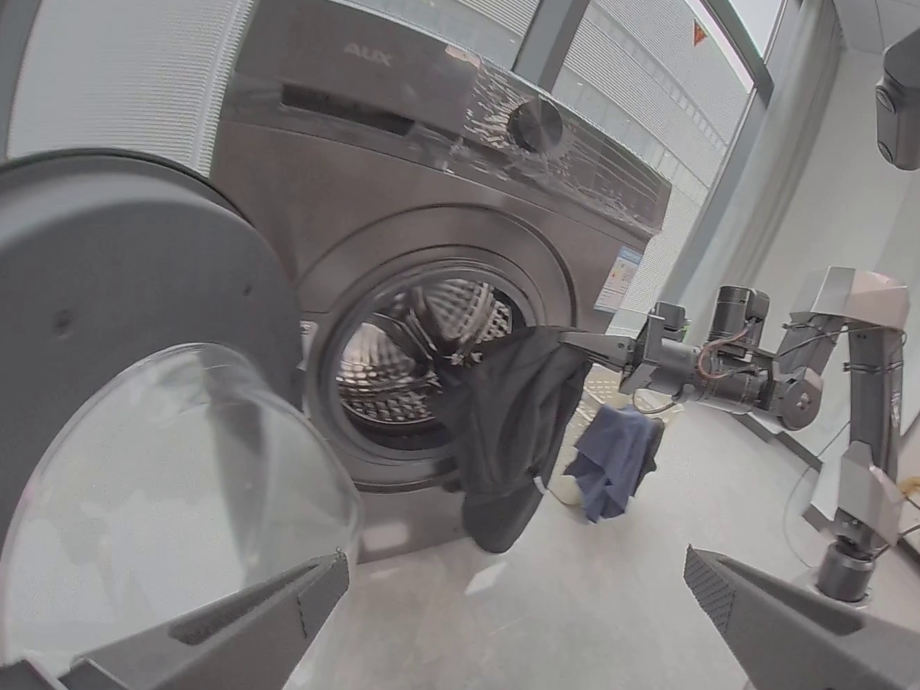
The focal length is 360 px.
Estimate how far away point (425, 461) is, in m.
0.56
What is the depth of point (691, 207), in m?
1.78
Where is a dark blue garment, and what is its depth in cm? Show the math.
Pixel: (614, 455)
Opposite edges: (579, 507), (643, 414)
Size in pixels = √((643 - 579)² + (507 - 414)²) = 113 px
True size ≈ 28.5 cm
Depth = focal length · true size / size in pixels = 360 · 28.5 / 113 = 90.8 cm
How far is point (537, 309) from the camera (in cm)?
50.9
